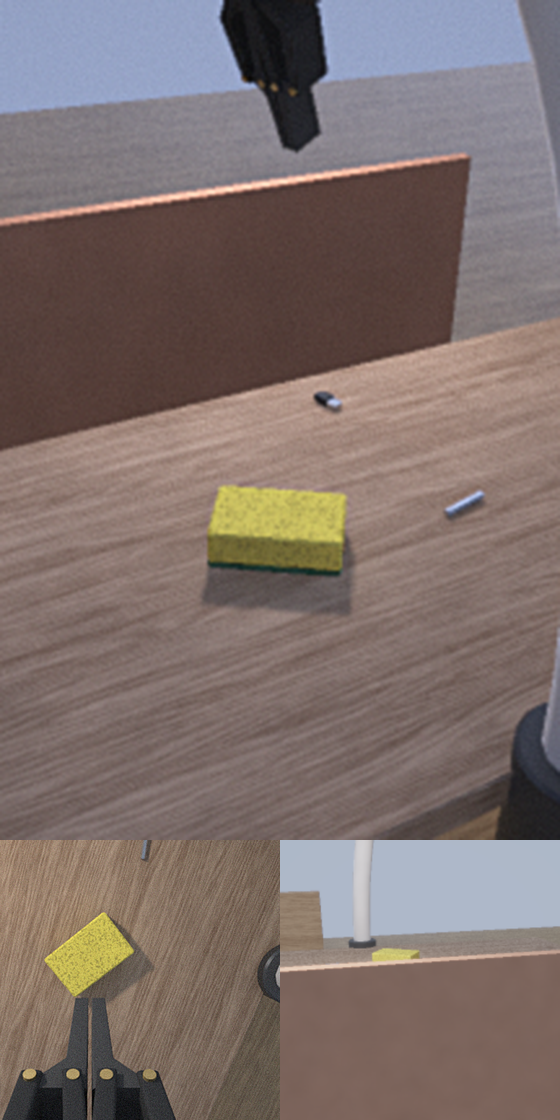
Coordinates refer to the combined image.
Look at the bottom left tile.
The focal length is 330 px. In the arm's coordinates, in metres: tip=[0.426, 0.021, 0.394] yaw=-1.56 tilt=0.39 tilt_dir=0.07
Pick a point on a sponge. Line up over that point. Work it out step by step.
Sponge: at (89, 955)
Going straight down, the gripper lands at: (95, 950)
Gap right in the picture ≈ -0.009 m
Gap up in the picture ≈ -0.007 m
Picture right, in the arm's axes = (cos(yaw), sin(yaw)) = (cos(-1.56), sin(-1.56)) = (0.011, -1.000)
Picture up, in the arm's axes = (-sin(yaw), cos(yaw)) = (1.000, 0.011)
Move = gap right × picture right + gap up × picture up = -0.009 × (0.011, -1.000) + (-0.007) × (1.000, 0.011) = (-0.007, 0.009) m
New position = tip + move = (0.426, 0.021) + (-0.007, 0.009) = (0.419, 0.030) m
Length of the move = √((-0.007)² + 0.009²) = 0.011 m
Lined up already (within 0.02 m)? 0.011 < 0.02, so yes
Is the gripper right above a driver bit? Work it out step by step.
Driver bit: at (143, 849)
Going straight down, the gripper lands at: (95, 950)
Gap right in the picture ≈ 0.064 m
Gap up in the picture ≈ 0.136 m
Picture right, in the arm's axes = (cos(yaw), sin(yaw)) = (cos(-1.56), sin(-1.56)) = (0.011, -1.000)
Picture up, in the arm's axes = (-sin(yaw), cos(yaw)) = (1.000, 0.011)
Move = gap right × picture right + gap up × picture up = 0.064 × (0.011, -1.000) + 0.136 × (1.000, 0.011) = (0.137, -0.063) m
New position = tip + move = (0.426, 0.021) + (0.137, -0.063) = (0.563, -0.042) m
Length of the move = √(0.137² + (-0.063)²) = 0.151 m
Lined up (within 0.02 m)? 0.151 ≥ 0.02, so no
